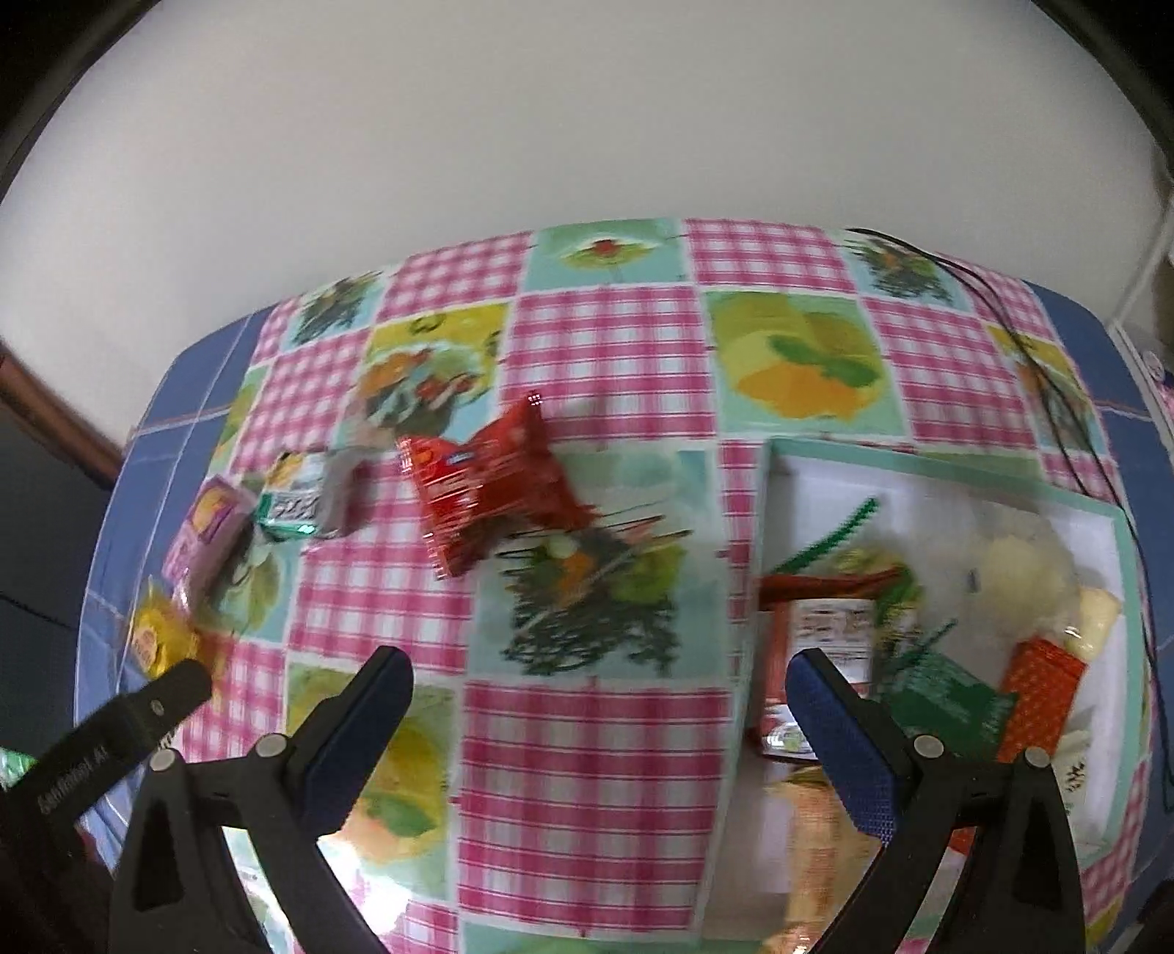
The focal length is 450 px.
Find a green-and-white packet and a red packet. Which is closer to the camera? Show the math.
Green-and-white packet: at (309, 500), depth ≈ 22.5 cm
Red packet: at (492, 478), depth ≈ 19.0 cm
Comparison: 19.0 < 22.5
Answer: red packet
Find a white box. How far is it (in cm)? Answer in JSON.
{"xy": [800, 485], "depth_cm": 21.2}
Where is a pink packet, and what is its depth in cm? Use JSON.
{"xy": [210, 529], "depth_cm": 22.6}
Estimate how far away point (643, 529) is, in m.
0.219
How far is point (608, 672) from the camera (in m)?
0.195
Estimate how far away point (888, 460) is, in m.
0.189
